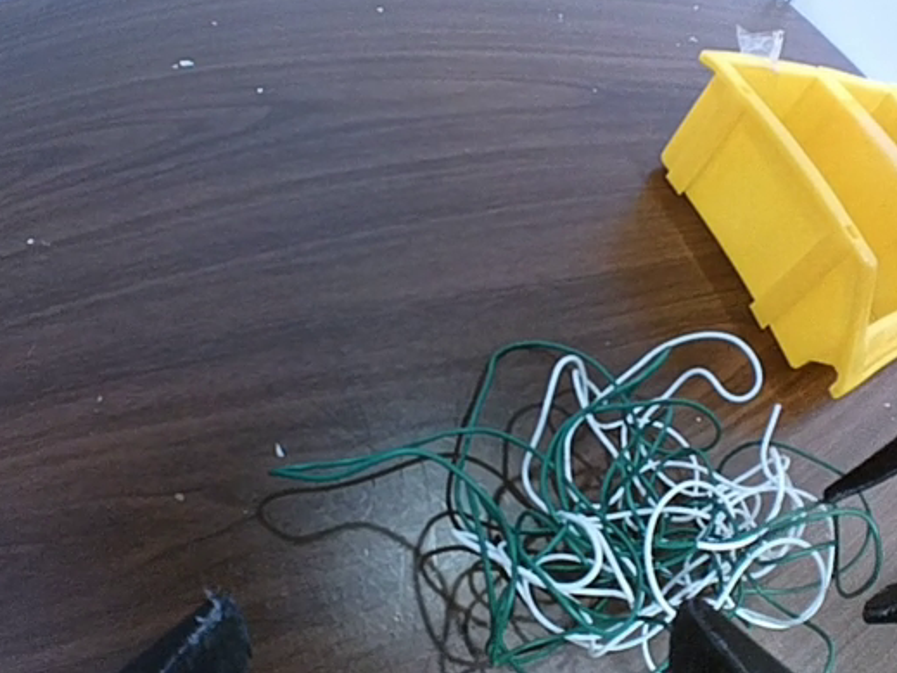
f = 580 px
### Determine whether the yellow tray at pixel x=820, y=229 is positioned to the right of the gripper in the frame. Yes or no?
Yes

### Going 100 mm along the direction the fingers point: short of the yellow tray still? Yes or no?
Yes

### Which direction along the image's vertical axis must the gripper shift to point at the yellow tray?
Up

